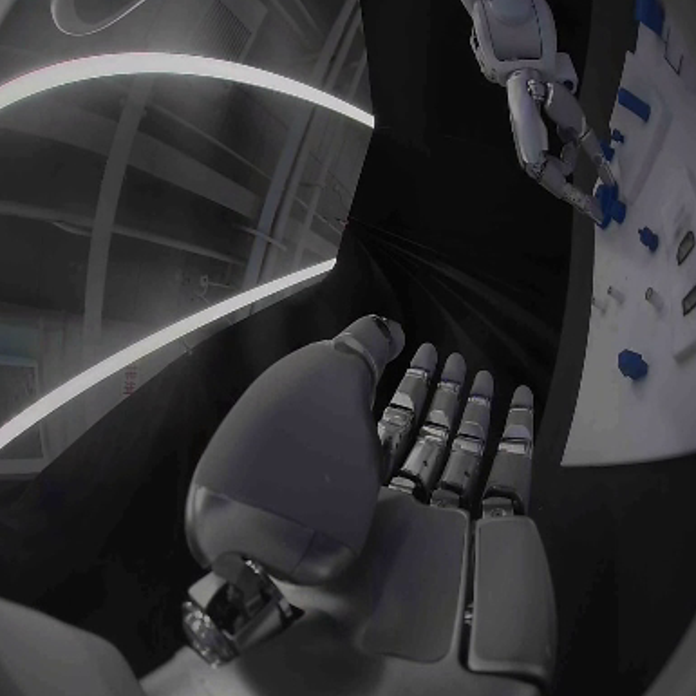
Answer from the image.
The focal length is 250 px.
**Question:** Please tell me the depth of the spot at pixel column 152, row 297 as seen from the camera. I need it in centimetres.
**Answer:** Approximately 187.4 centimetres.

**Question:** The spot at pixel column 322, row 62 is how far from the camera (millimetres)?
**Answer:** Approximately 1864 millimetres.

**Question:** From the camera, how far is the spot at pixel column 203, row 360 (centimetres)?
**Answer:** Approximately 81.2 centimetres.

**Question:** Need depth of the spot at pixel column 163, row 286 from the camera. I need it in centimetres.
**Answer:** Approximately 191.7 centimetres.

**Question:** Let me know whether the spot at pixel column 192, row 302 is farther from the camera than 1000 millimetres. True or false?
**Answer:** True.

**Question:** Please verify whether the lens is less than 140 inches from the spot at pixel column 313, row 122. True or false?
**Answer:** True.

